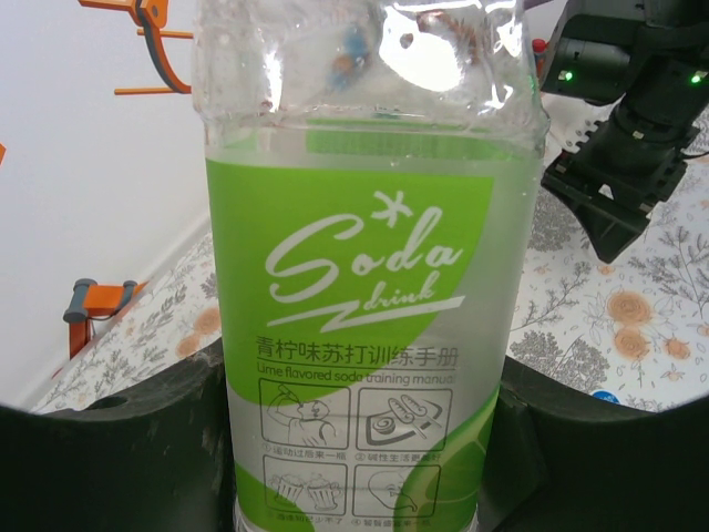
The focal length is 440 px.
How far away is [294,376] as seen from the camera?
0.240ft

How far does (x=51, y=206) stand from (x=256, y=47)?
0.58 metres

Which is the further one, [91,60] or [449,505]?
[91,60]

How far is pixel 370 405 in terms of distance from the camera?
0.07 m

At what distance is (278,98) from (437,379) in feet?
0.17

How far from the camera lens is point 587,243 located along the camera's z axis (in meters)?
0.50

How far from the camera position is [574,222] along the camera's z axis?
1.724 ft

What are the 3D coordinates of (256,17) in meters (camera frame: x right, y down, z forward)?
(-0.015, -0.039, 0.068)

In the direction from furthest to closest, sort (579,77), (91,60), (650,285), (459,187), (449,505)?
(91,60)
(650,285)
(579,77)
(449,505)
(459,187)

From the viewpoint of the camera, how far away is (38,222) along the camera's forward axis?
0.52 m

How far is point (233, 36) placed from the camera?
2.70 inches

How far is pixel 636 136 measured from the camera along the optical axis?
1.150 ft

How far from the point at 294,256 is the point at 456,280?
0.083 ft

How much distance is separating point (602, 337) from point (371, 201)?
455 mm

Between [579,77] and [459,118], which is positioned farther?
[579,77]

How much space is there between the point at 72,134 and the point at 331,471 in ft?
1.92

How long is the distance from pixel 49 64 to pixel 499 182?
58.7cm

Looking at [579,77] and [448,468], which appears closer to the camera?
[448,468]

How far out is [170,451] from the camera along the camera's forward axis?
0.07 m

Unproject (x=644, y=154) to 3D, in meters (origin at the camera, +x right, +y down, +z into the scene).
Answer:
(0.246, -0.094, 0.359)

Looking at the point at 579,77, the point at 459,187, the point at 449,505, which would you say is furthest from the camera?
the point at 579,77

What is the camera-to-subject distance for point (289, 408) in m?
0.07

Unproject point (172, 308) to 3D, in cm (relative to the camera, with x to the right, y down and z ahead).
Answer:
(-24.3, 5.7, 59.0)
